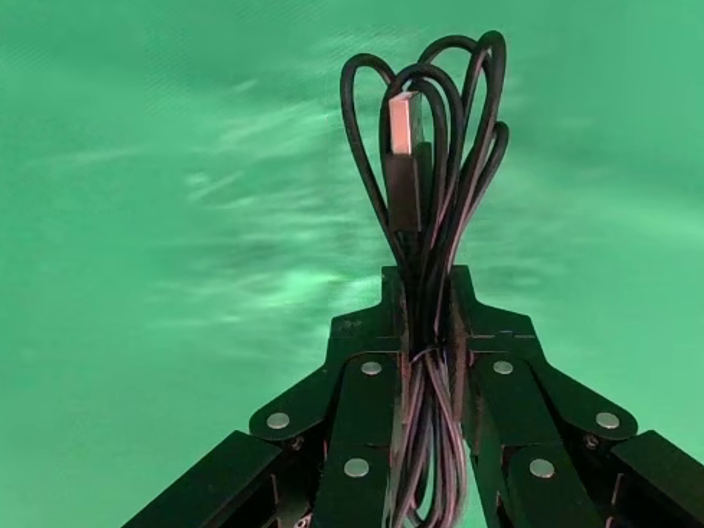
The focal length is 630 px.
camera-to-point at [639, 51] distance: 23.2 cm
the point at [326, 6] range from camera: 22.2 cm
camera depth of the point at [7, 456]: 24.0 cm
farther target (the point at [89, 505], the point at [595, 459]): The point at [89, 505]
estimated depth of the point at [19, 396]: 23.7 cm
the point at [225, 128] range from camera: 22.6 cm
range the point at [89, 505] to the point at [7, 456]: 3.5 cm
